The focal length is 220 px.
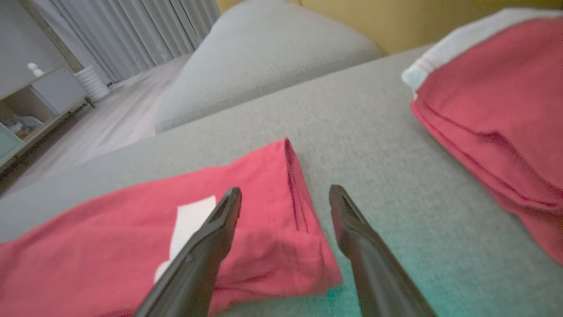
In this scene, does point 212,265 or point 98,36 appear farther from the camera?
point 98,36

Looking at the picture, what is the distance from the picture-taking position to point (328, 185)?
0.144 meters

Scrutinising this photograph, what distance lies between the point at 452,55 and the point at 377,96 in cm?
7.9

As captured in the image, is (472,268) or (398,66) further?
(398,66)

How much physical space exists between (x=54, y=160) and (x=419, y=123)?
2.349 m

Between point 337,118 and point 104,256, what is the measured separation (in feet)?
0.671

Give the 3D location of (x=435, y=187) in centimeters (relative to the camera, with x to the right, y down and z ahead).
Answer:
(8.8, 0.7, 12.3)

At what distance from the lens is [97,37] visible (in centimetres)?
286.1

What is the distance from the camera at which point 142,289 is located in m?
0.118

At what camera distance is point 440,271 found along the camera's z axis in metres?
0.095

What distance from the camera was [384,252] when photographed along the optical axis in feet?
0.233

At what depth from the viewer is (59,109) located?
2012mm

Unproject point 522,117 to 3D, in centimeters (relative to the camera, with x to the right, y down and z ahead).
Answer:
(12.3, -3.0, 10.5)

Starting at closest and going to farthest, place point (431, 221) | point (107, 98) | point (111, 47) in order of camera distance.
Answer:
point (431, 221)
point (107, 98)
point (111, 47)

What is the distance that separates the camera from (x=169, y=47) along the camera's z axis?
3.078m

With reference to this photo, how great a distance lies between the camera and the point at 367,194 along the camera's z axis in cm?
13.1

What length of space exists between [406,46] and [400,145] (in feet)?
1.305

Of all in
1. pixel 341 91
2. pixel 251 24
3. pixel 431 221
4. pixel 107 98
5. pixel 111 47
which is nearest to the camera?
pixel 431 221

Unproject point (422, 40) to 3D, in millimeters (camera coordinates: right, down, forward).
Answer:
(266, -255, 397)

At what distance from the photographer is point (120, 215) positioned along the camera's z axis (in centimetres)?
16.2

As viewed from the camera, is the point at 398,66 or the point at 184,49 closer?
the point at 398,66

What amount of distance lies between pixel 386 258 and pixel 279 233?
54 mm

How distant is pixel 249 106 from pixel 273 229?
21.5cm
